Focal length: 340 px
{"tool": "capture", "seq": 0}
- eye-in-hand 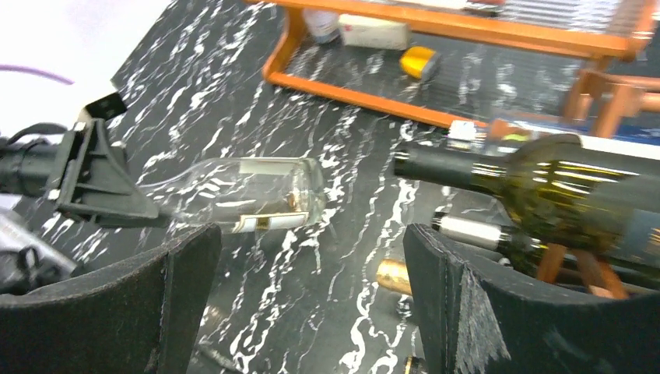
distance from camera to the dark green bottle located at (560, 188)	20.8 cm
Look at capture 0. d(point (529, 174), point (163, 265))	21.8 cm
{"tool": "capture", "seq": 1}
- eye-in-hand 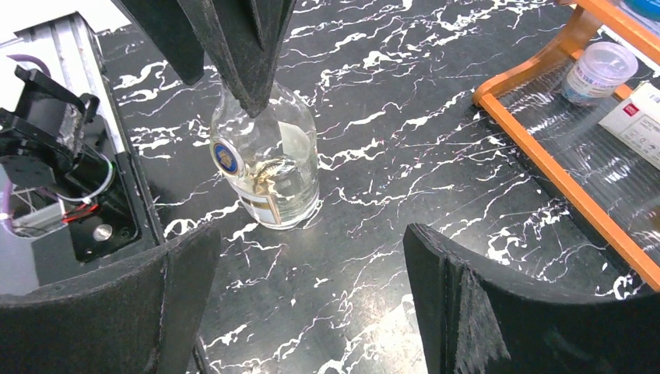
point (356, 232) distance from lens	38.2 cm
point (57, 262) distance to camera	36.8 cm
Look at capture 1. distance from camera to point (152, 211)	39.4 cm
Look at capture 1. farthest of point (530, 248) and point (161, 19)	point (530, 248)
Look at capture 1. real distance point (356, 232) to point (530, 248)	19.4 cm
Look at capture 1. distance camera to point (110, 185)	39.6 cm
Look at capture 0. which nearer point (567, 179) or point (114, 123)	point (567, 179)
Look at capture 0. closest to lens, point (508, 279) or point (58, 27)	point (508, 279)
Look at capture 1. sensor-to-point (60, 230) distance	38.5 cm
